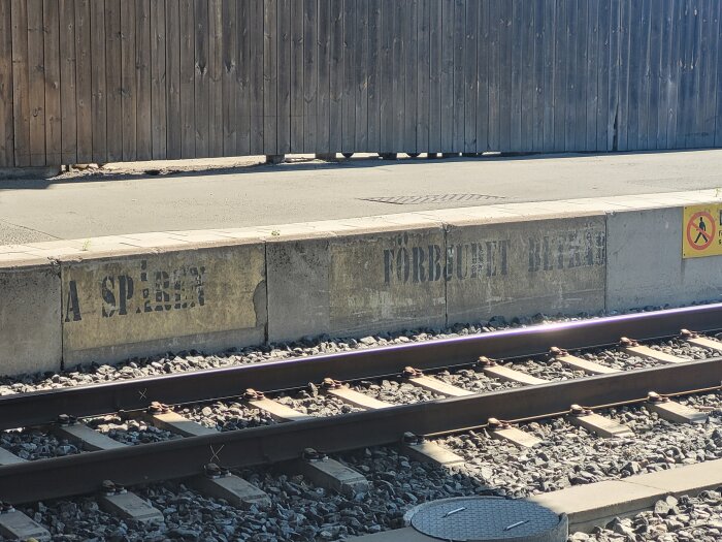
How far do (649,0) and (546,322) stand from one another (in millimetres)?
9651

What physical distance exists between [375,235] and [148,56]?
18.9ft

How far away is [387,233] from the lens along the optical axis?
31.9 feet

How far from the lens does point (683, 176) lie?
49.3 feet

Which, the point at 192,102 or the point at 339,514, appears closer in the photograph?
the point at 339,514

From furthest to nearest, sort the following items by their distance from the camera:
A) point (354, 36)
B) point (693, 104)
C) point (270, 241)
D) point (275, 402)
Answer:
1. point (693, 104)
2. point (354, 36)
3. point (270, 241)
4. point (275, 402)

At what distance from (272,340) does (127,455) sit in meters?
3.23

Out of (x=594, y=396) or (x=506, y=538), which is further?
(x=594, y=396)

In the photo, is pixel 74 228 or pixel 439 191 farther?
pixel 439 191

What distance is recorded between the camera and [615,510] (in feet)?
18.5

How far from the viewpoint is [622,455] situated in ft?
22.0

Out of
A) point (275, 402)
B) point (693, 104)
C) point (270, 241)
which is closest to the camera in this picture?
point (275, 402)

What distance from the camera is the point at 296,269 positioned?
368 inches

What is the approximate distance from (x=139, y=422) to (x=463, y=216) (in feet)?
13.8

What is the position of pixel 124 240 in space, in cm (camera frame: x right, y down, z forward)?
(-184, -24, 946)

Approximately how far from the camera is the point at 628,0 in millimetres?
18203

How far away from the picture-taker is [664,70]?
18.8 metres

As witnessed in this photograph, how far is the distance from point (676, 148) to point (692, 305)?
8.54m

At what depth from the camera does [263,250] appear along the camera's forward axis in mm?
9188

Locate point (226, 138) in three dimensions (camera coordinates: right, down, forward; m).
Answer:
(-1.67, -1.64, 15.05)

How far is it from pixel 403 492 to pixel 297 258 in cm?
357

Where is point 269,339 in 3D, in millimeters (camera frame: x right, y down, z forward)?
(-694, 517, 9234)

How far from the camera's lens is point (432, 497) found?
6020 millimetres
